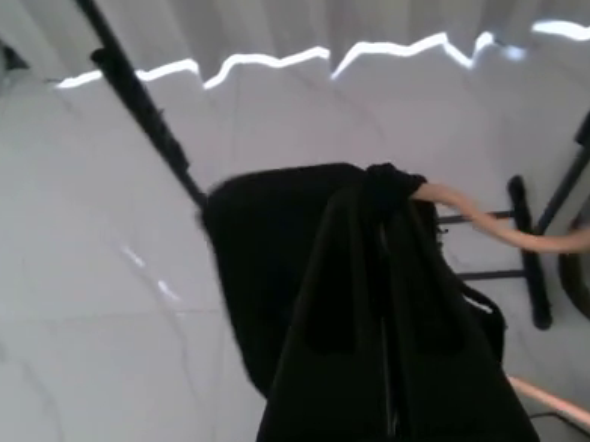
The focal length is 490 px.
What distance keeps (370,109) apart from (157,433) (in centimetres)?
103.8

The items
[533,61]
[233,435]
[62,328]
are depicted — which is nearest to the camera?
[233,435]

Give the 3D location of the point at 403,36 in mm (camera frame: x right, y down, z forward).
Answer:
(342, -575, 1500)

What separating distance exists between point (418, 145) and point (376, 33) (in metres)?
0.40

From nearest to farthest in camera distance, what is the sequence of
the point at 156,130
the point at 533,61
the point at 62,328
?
the point at 156,130 < the point at 62,328 < the point at 533,61

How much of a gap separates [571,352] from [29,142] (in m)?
1.63

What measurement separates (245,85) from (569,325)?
1146mm

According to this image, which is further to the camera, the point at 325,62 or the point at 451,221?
the point at 325,62

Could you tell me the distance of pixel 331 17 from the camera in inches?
55.66

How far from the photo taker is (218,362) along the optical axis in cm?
119.4

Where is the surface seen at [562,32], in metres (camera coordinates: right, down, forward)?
(0.845, -0.596, 1.478)

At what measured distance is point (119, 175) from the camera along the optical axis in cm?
147.1

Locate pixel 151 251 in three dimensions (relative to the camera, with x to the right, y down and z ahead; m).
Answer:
(-0.382, 0.082, 1.350)

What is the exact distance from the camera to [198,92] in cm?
158.2

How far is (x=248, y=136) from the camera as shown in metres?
1.48

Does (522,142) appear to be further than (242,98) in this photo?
No

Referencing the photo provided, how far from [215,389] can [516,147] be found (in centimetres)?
103.0

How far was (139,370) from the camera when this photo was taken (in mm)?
1214

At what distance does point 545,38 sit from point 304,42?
2.513ft

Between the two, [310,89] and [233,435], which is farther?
[310,89]

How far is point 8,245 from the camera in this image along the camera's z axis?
1.42 metres

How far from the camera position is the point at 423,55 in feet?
5.02

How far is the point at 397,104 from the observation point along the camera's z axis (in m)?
1.46
